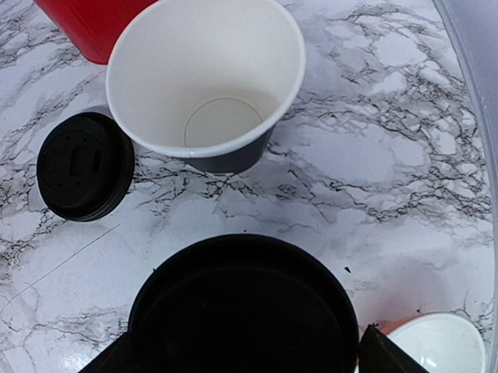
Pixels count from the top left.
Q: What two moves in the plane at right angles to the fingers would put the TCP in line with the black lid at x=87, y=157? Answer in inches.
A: 4.7 inches to the left / 1.2 inches up
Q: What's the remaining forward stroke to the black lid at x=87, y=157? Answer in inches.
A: 5.0 inches
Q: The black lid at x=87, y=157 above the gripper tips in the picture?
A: yes
